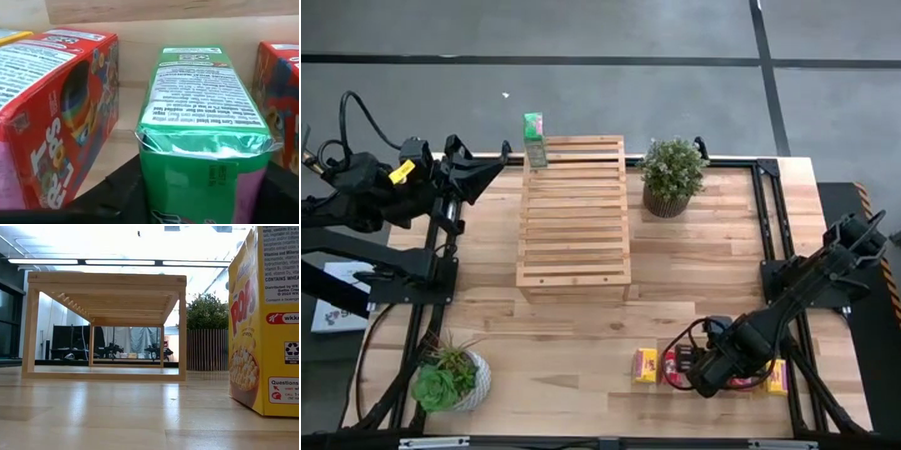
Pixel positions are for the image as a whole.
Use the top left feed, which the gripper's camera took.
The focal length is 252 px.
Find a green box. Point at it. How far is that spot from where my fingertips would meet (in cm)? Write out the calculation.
Where the fingertips would meet: pixel (198, 156), depth ≈ 10.9 cm
Green box: pixel (201, 129), depth ≈ 7.0 cm
Forward = object depth - fingertip depth = 7.0 - 10.9 = -3.9 cm
Right of the fingertips ≈ -0.3 cm
Down from the fingertips ≈ -1.4 cm
Total distance = √(forward² + right² + down²) = √((-3.9)² + (-0.3)² + (-1.4)²) = 4.2 cm
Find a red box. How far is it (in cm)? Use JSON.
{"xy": [23, 106], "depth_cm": 8.3}
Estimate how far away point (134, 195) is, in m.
0.068
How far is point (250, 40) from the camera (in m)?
0.175
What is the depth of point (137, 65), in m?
0.189
